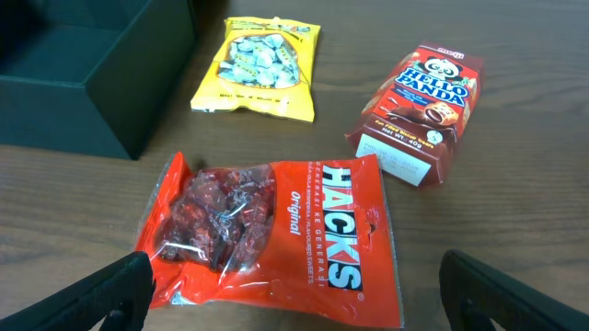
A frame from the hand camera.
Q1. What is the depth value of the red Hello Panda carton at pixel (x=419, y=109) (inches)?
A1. 9.2 inches

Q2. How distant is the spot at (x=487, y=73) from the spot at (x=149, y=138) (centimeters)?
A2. 35.5 centimeters

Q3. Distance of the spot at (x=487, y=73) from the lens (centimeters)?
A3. 32.7 centimeters

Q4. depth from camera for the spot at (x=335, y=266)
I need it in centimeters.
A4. 17.5 centimeters

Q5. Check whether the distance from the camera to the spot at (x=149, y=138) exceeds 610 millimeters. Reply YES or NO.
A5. NO

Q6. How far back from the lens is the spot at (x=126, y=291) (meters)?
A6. 0.083 meters

